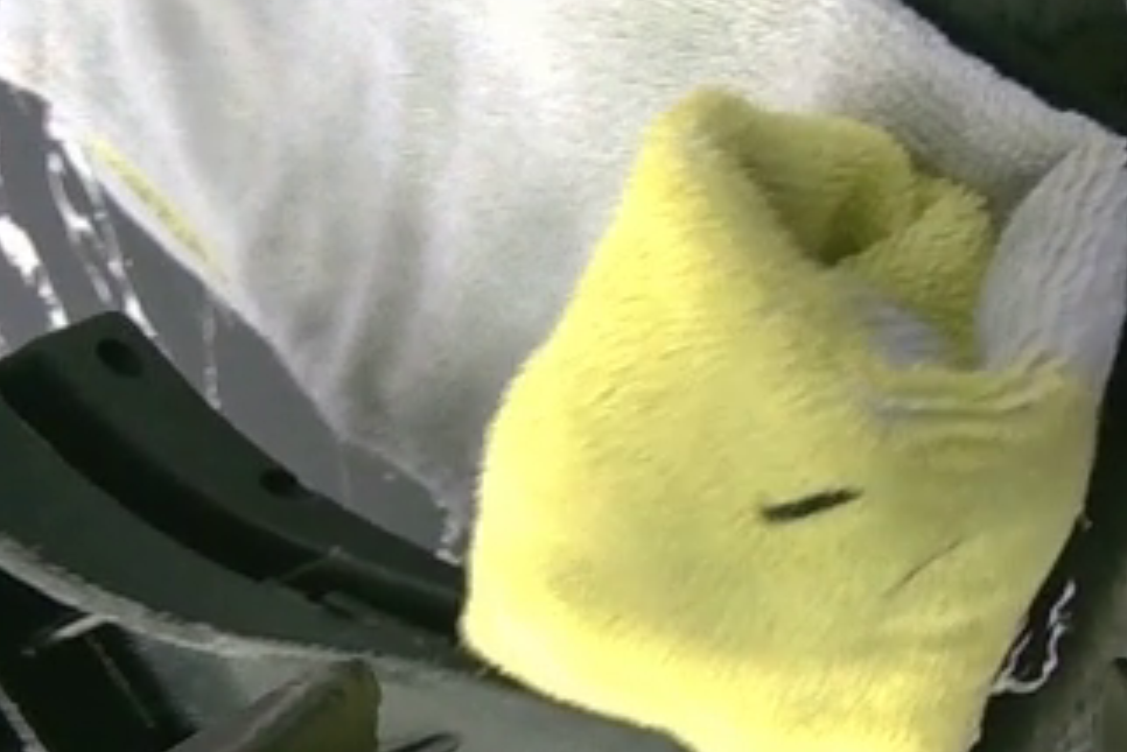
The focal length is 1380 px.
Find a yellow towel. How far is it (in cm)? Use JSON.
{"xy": [778, 494], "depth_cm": 14.2}
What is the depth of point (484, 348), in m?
0.240
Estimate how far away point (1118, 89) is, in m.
0.150
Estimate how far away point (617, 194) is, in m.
0.201
